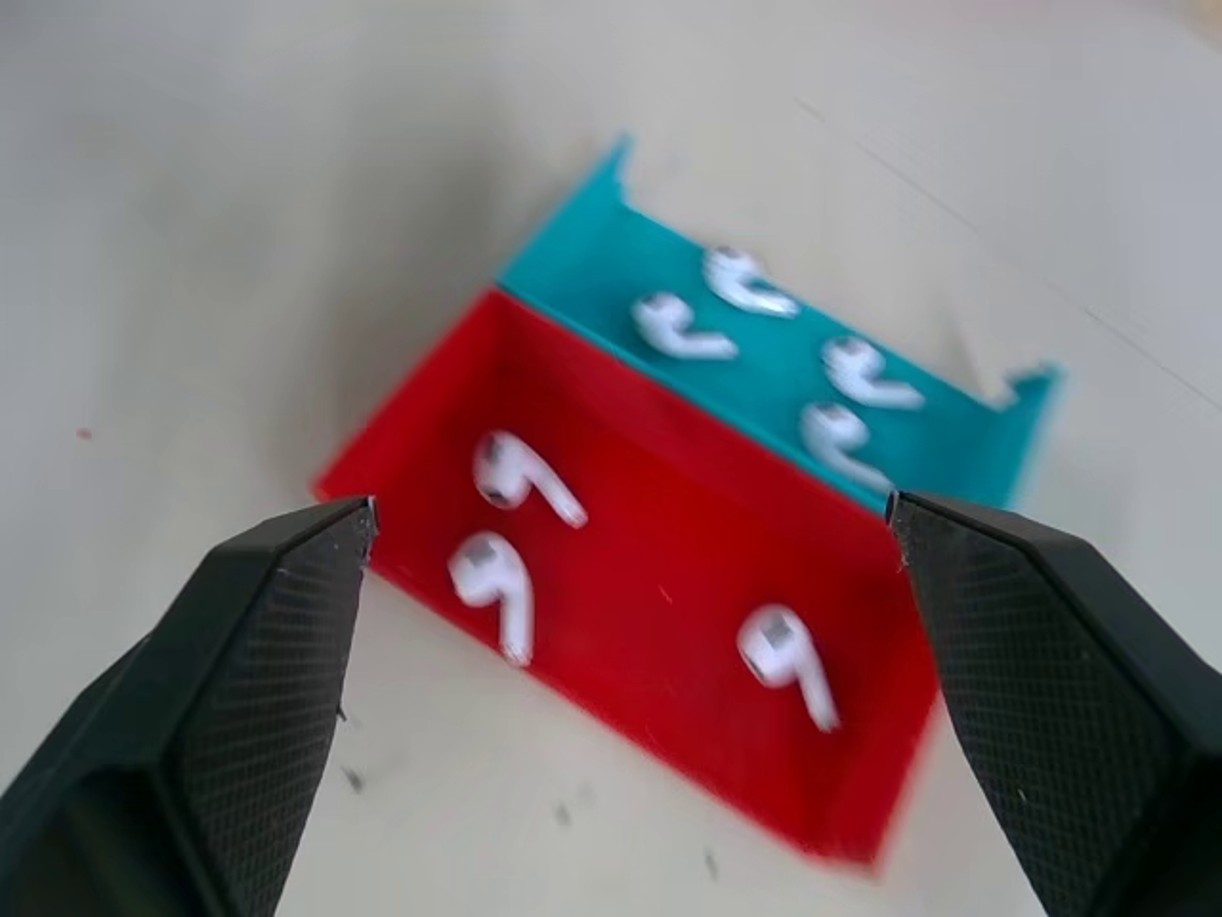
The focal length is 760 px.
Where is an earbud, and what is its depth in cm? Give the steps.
Pixel: (510, 467)
Endpoints: (507, 508), (548, 466)
Size in the image = sqrt((548 - 507)^2 + (508 - 466)^2) = 59 px
Real size: about 1.7 cm
Depth = focal length * real size / size in the image = 760 * 1.7 / 59 = 21.9 cm
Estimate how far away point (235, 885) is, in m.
0.063
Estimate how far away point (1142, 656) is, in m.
0.061
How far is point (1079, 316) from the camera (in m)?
0.295
